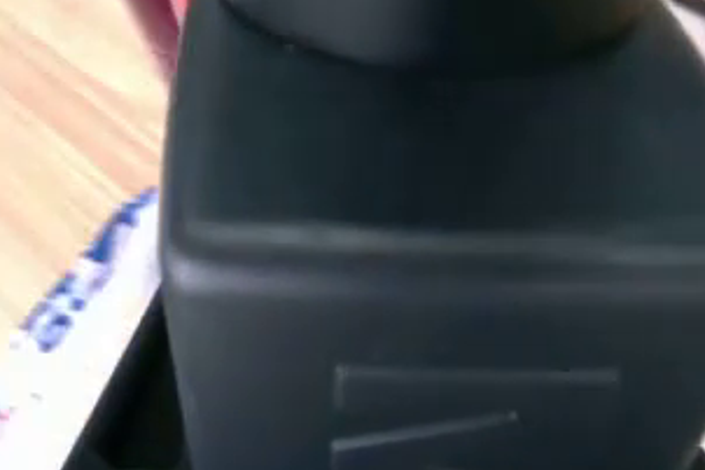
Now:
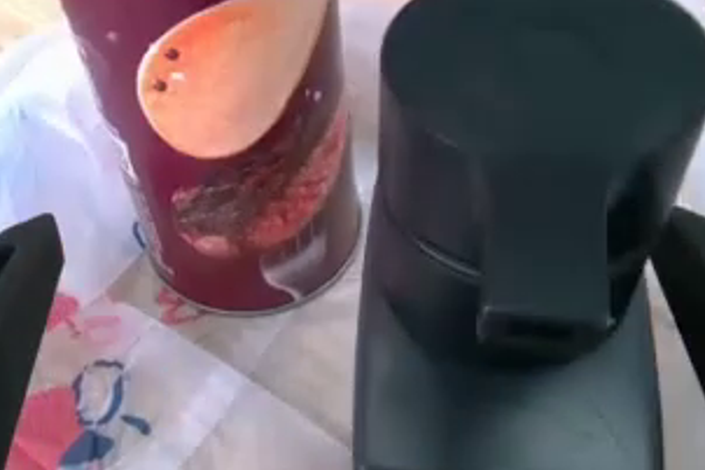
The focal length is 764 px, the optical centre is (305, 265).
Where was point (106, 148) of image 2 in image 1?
hidden
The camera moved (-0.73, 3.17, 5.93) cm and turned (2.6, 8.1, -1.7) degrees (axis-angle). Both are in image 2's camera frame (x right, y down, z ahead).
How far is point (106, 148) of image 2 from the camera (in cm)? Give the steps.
Same point in image 1: hidden, so can't triangulate
Depth ≈ 21.2 cm
